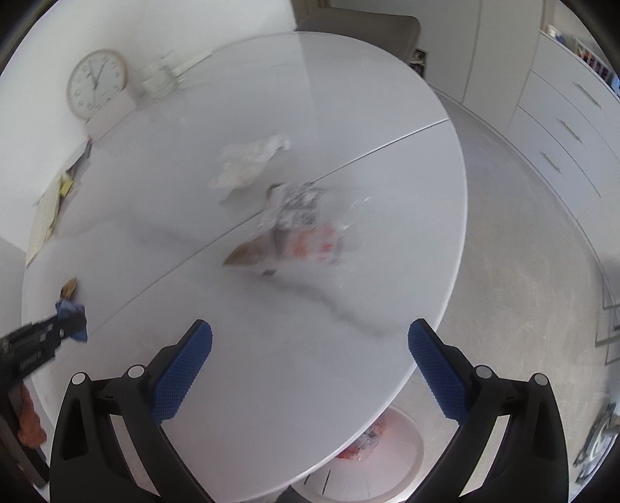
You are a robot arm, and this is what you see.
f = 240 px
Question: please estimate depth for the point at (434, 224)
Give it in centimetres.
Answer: 19.9 cm

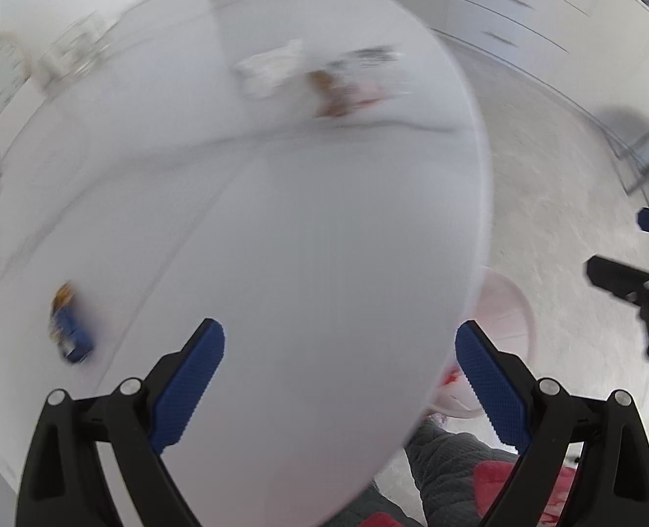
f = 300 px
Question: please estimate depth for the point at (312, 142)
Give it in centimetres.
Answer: 27.5 cm

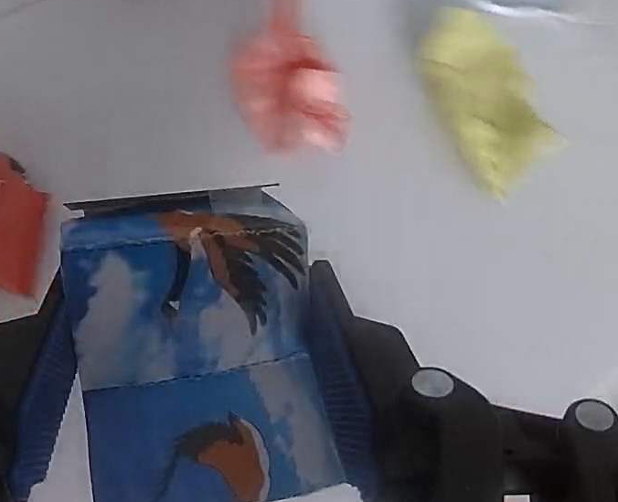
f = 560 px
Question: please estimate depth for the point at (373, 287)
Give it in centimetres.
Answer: 19.8 cm

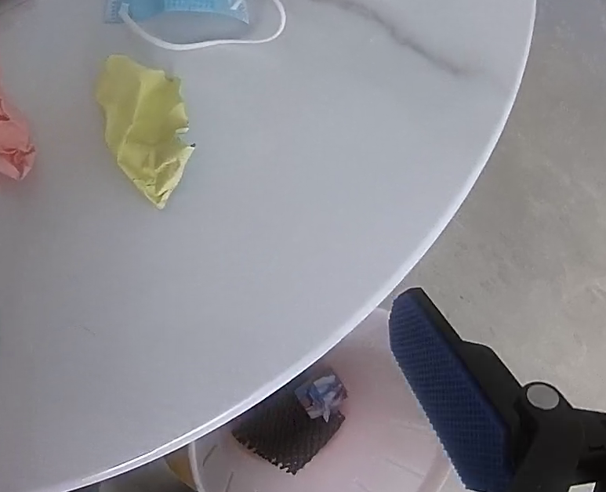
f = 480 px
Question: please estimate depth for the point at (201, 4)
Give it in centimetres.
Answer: 21.4 cm

